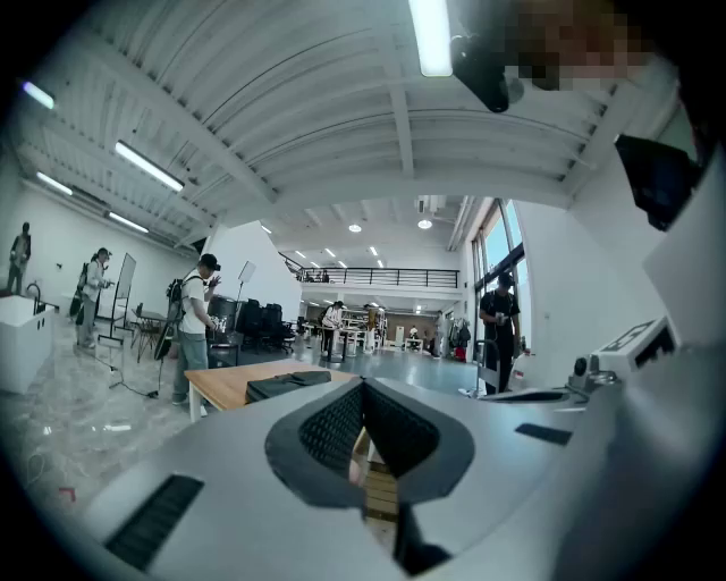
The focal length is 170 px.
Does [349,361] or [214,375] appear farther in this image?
[349,361]

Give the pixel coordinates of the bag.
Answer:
[288, 385]

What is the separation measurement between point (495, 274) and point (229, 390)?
548.5 cm

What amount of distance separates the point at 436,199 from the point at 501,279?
4507 millimetres

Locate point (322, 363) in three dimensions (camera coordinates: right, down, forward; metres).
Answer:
(-0.843, 1.549, 3.558)

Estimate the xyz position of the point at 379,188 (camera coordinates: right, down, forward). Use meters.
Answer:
(0.210, -1.201, 1.773)

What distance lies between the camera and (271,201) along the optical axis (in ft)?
7.135

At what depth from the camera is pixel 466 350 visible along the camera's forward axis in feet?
16.982

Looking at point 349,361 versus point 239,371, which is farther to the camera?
point 349,361

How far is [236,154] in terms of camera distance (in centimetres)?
146.9

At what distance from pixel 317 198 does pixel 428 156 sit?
1.411 m

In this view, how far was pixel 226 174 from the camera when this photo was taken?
174.6cm

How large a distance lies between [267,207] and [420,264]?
250.38 inches

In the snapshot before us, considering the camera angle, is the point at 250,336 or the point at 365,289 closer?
the point at 250,336

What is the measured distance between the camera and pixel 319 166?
1.749 meters

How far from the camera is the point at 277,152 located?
152.3cm

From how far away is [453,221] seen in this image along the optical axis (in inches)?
230.63

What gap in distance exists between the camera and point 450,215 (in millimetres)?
5767
